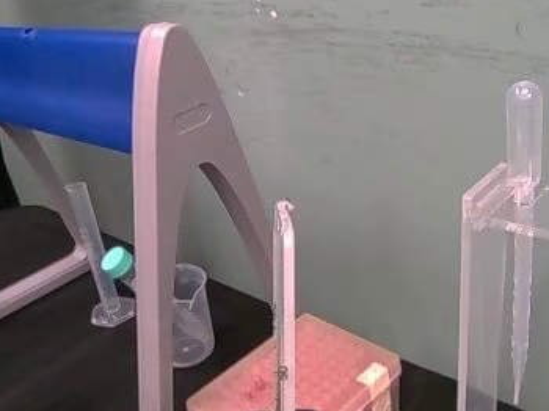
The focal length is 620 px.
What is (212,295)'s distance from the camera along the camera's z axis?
0.587 metres

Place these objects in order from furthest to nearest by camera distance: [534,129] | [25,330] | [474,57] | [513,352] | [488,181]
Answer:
[474,57] > [25,330] > [513,352] > [488,181] > [534,129]

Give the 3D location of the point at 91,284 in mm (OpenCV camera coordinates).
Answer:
(-188, 81, 626)

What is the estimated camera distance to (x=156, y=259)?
1.141 ft

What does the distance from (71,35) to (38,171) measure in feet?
0.806

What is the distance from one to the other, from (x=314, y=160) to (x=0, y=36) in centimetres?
46.5

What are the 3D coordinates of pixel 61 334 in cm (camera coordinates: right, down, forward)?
(-19.5, 11.9, 55.5)

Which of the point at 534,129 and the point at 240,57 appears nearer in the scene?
the point at 534,129

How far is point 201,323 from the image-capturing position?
0.498 metres

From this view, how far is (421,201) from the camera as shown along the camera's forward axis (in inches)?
29.01

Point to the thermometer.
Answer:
(281, 309)

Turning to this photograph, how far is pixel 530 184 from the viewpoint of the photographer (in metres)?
0.299

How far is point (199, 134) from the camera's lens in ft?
1.159

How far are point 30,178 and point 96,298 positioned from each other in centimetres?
83.4

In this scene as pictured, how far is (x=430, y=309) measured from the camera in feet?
2.620

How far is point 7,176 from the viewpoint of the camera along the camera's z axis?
4.289ft

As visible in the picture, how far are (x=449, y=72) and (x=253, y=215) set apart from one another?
0.332 m

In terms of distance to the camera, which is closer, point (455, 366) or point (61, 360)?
point (61, 360)
